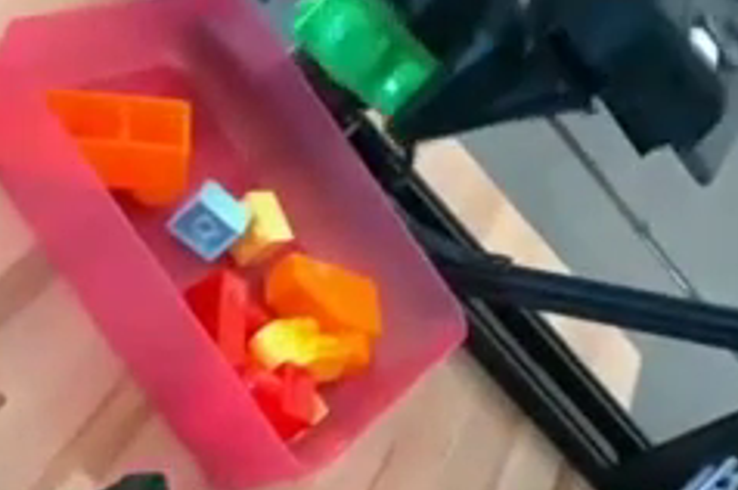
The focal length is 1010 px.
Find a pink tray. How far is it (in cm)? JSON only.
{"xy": [168, 44], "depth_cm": 60.6}
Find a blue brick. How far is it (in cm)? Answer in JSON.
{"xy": [212, 218], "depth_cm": 54.7}
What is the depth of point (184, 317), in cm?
46.1
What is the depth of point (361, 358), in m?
0.59
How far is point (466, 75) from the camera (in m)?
0.38
